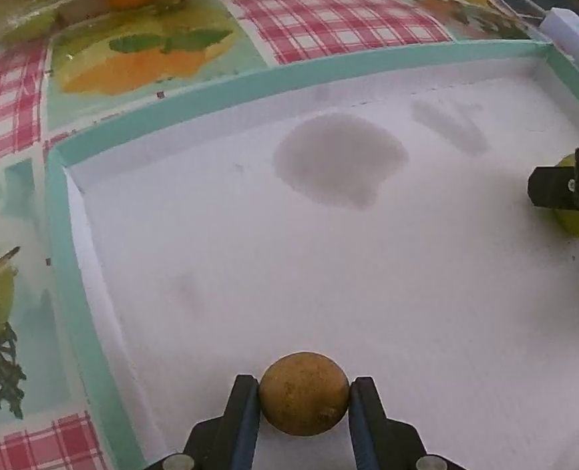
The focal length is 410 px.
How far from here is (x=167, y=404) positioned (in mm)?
117

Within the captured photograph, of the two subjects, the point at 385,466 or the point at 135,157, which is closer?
the point at 385,466

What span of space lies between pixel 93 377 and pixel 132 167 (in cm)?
8.5

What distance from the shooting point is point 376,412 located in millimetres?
89

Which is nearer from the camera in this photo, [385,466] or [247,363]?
[385,466]

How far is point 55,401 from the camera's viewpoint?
0.115 meters

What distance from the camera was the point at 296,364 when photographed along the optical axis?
10.6cm

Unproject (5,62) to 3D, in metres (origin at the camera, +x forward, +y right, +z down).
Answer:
(0.195, -0.176, -0.113)

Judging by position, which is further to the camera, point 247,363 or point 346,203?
point 346,203

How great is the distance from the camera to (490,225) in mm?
162

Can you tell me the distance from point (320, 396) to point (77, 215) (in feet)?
0.345

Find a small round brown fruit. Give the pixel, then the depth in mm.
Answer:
(304, 392), 100 mm

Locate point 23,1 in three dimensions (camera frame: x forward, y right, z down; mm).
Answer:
(164, -145, -134)

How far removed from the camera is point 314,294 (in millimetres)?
139

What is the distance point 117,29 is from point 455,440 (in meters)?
0.266

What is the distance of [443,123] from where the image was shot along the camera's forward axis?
0.611 ft

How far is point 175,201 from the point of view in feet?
0.493

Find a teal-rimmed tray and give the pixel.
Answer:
[72,238]

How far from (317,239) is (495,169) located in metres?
0.098
